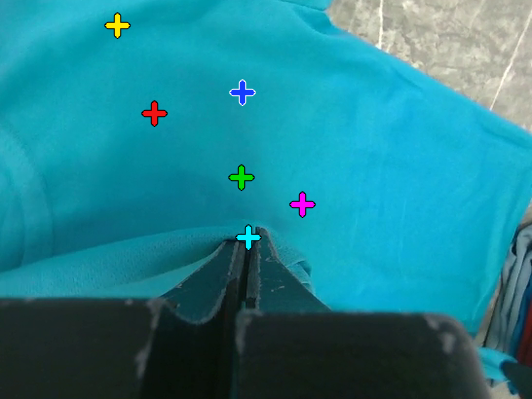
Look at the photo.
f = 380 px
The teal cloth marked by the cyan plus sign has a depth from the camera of 0.13 m.
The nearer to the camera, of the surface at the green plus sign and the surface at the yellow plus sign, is the surface at the yellow plus sign.
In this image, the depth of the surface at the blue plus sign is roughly 0.25 m.
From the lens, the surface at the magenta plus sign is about 0.30 m away.
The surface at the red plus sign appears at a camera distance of 0.23 m.
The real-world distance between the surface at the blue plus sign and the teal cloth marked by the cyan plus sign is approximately 0.14 m.
